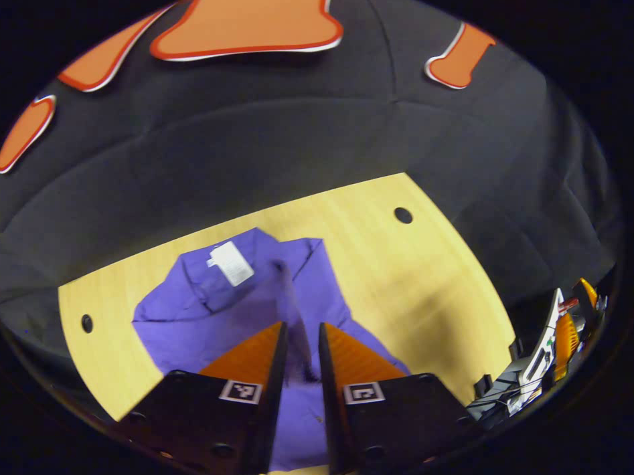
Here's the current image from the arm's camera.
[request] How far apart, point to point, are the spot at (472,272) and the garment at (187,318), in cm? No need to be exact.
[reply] 73
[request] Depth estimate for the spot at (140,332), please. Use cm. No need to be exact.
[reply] 30
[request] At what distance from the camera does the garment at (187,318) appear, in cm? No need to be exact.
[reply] 34
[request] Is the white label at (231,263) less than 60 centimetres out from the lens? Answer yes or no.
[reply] Yes
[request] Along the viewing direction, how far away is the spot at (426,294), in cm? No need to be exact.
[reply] 43
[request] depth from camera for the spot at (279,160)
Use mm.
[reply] 343
